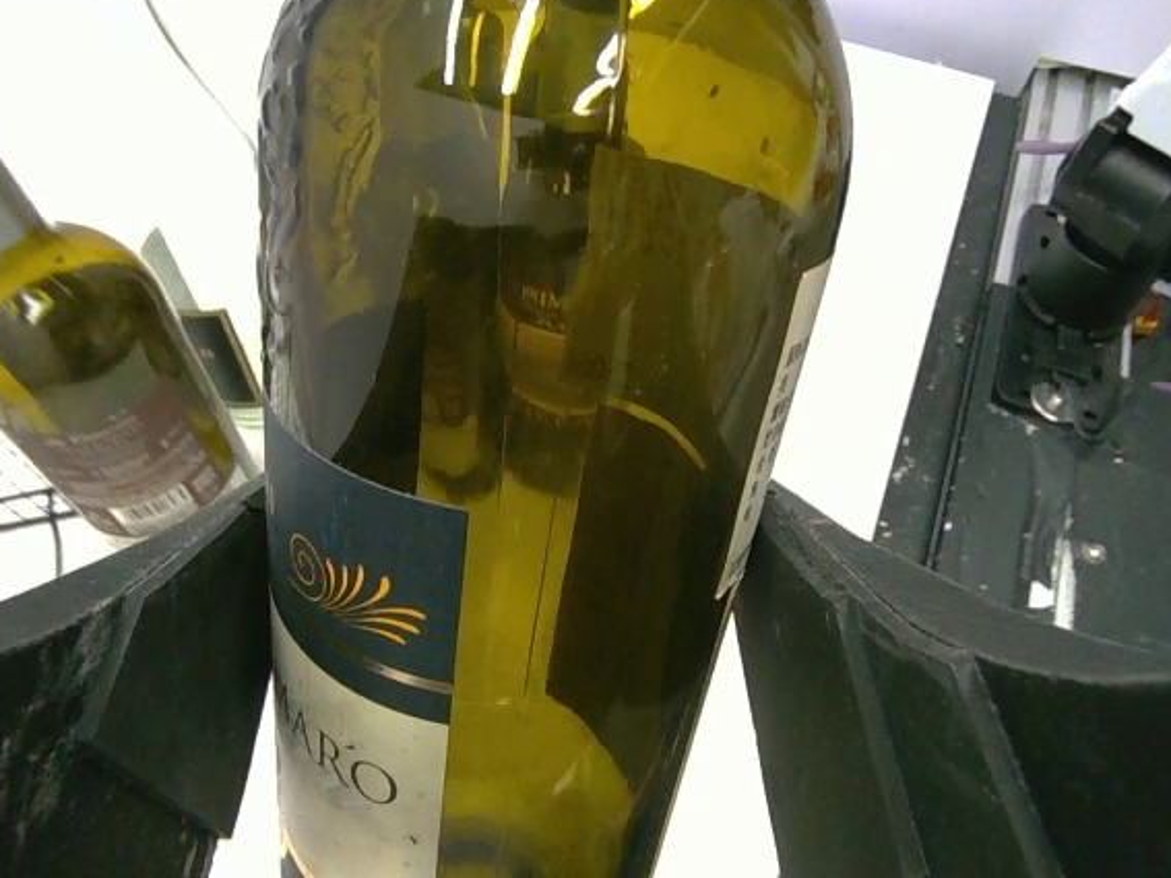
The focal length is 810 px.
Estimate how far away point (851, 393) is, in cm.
49.8
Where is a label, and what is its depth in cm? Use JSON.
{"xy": [814, 279], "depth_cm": 9.4}
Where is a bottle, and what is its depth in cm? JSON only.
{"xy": [556, 114], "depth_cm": 7.7}
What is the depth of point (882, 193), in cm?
61.2
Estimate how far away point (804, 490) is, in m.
0.456
